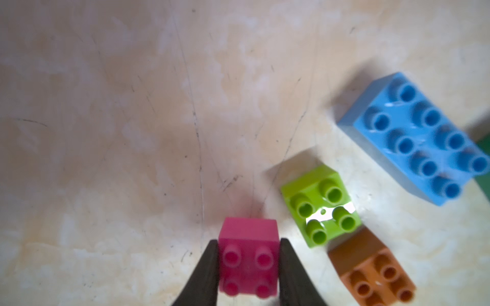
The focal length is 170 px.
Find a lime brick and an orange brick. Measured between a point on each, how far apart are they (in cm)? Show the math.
Lime brick: pixel (321, 205), depth: about 9.2 cm
Orange brick: pixel (370, 270), depth: about 9.7 cm
Gap in the image plane: about 4.7 cm
Depth gap = 9.7 - 9.2 = 0.5 cm
Total distance = sqrt(gap in the image plane^2 + depth gap^2) = sqrt(4.7^2 + 0.5^2) = 4.7 cm
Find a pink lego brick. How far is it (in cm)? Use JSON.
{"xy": [248, 265], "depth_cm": 8.7}
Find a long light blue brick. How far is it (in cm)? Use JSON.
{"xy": [416, 138], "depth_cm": 8.6}
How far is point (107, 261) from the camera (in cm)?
12.8
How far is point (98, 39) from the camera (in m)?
0.10
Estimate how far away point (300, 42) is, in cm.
9.9
